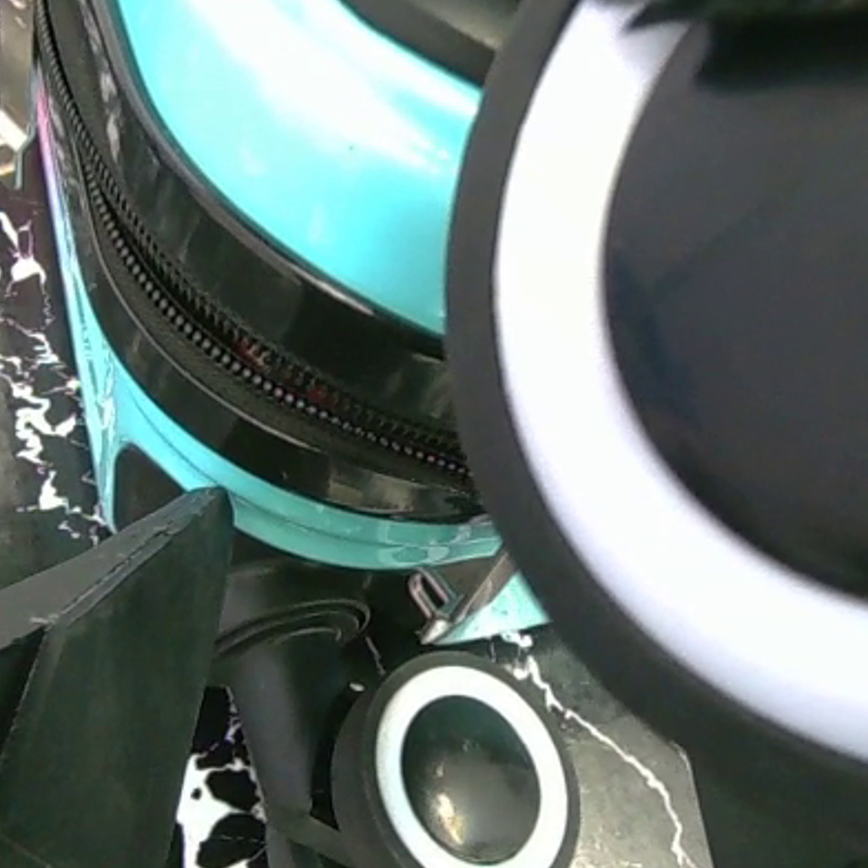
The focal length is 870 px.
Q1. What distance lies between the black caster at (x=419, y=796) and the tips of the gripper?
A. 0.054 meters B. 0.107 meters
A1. A

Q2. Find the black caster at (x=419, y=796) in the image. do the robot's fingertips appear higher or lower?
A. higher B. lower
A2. A

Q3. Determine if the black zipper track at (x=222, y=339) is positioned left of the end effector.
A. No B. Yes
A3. B

